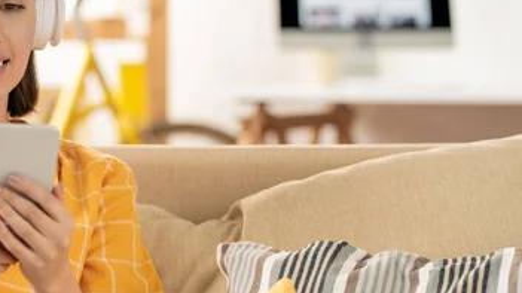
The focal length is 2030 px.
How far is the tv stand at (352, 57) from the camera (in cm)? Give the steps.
Edge pixels: (320, 58), (378, 58)
Actual size: about 15.7 cm
Size in the image = 378 - 320 = 58 px
Depth = focal length * actual size / size in the image = 2030 * 15.7 / 58 = 549.5 cm
